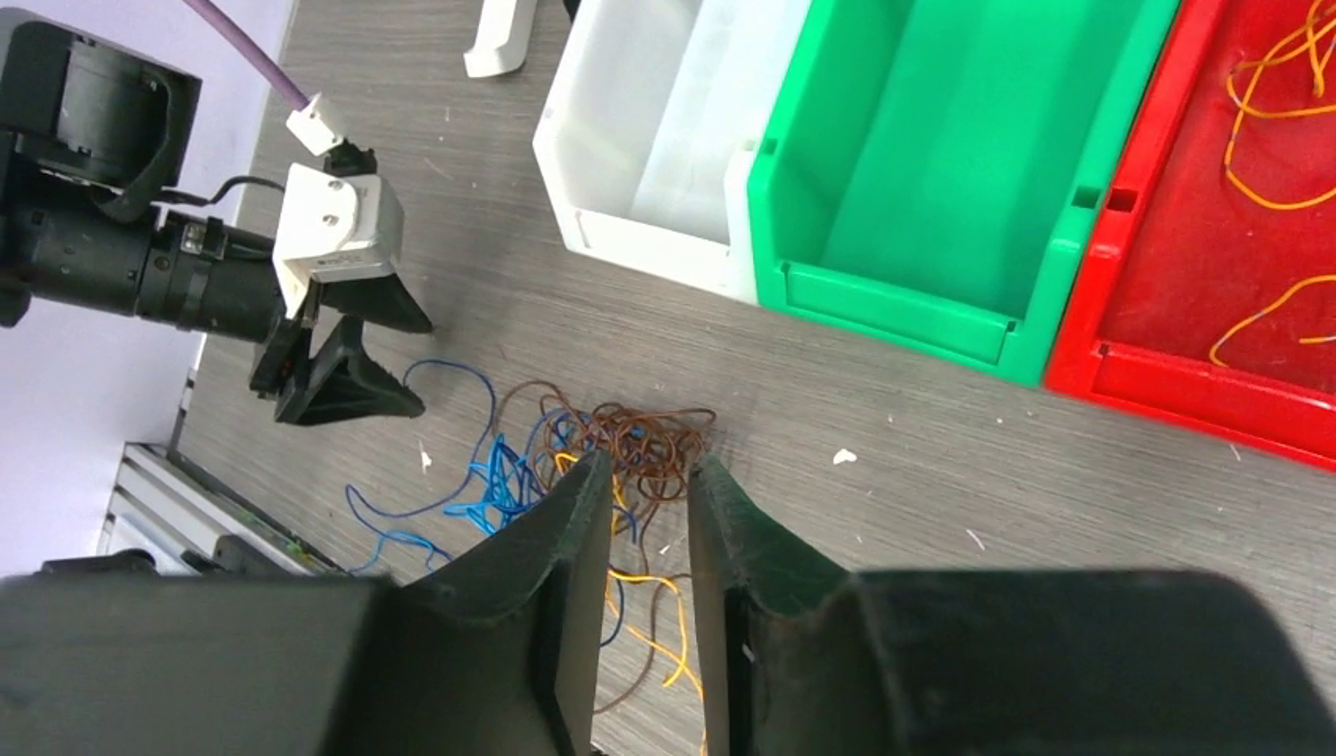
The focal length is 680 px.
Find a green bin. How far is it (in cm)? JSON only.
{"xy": [953, 114], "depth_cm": 30.7}
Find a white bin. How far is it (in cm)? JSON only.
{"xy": [675, 63], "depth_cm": 38.1}
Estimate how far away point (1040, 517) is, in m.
0.274
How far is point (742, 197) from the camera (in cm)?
27.6
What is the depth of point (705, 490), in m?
0.116
